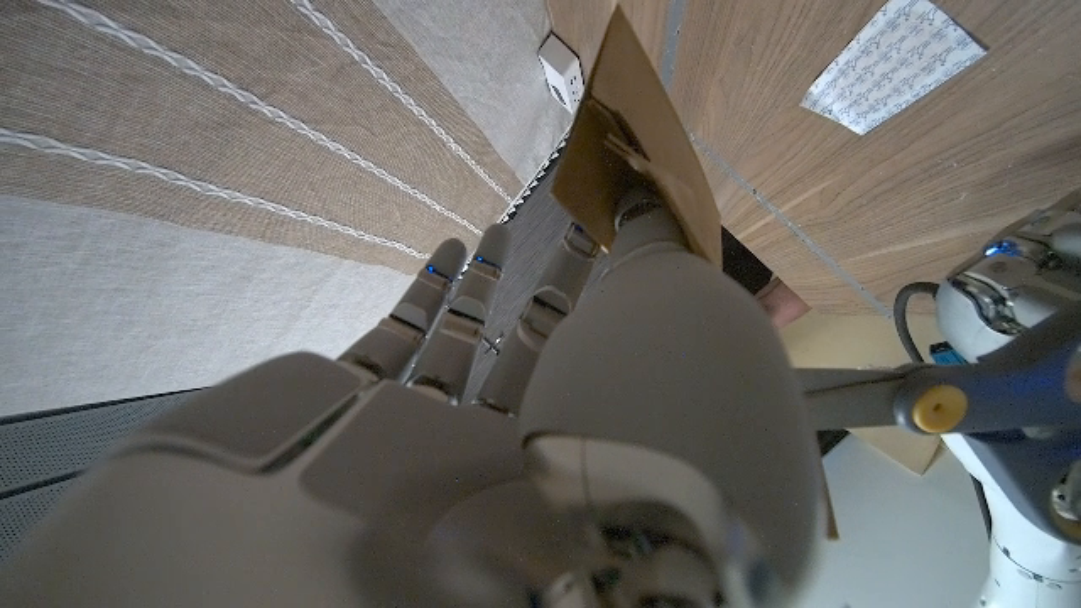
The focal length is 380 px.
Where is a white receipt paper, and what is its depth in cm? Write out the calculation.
Location: (909, 49)
Edge pixels: (853, 41), (916, 99)
Size in pixels = sqrt((916 - 853)**2 + (99 - 41)**2) = 86 px
True size ~ 6.3 cm
Distance from the camera = focal length * true size / size in pixels = 380 * 6.3 / 86 = 27.8 cm
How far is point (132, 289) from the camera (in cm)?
42.2
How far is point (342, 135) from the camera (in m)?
0.483
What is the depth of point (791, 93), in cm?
38.2
